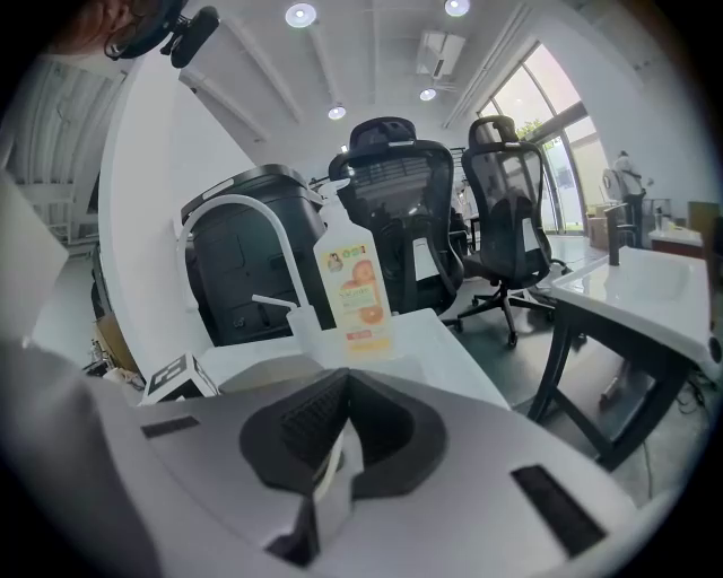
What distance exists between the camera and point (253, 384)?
293 mm

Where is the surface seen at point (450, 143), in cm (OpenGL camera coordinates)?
(306.9, 453.0, -397.9)

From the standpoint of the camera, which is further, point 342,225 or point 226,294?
point 226,294

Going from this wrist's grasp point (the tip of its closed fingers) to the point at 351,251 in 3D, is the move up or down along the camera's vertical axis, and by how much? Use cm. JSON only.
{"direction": "up", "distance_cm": 10.8}

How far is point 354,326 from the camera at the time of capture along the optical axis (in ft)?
0.922

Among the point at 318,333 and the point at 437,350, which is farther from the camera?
the point at 318,333

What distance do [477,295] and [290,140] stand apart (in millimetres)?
5821

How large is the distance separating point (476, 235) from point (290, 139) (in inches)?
210.36

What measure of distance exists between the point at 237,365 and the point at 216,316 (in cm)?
33.8

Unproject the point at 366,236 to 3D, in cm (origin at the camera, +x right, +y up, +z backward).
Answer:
(2.1, 7.7, -24.9)

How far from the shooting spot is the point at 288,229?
0.542 meters

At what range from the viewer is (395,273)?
27.91 inches

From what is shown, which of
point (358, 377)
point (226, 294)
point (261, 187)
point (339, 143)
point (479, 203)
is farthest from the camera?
point (339, 143)

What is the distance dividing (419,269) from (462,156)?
0.591m

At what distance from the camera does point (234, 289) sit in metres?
0.547

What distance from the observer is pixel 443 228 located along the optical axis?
0.667 meters

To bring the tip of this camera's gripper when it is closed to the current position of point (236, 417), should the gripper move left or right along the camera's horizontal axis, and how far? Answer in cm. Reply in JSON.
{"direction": "left", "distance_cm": 3.7}

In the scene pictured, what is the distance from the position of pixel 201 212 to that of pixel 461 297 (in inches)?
69.69

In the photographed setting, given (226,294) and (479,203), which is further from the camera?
(479,203)

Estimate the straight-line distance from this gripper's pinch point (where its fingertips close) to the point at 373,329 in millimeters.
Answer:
177

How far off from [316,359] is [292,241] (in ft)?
1.330

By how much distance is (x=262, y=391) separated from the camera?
0.228 ft

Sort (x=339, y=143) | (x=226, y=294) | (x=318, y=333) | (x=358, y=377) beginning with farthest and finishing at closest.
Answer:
1. (x=339, y=143)
2. (x=226, y=294)
3. (x=318, y=333)
4. (x=358, y=377)

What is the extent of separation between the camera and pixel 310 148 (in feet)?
13.466

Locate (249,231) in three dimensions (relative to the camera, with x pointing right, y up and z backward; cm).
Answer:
(-35.2, 19.1, -51.6)

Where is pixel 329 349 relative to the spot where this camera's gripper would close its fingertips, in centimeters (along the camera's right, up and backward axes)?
(-4.0, -7.3, -23.0)

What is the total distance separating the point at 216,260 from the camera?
527 mm
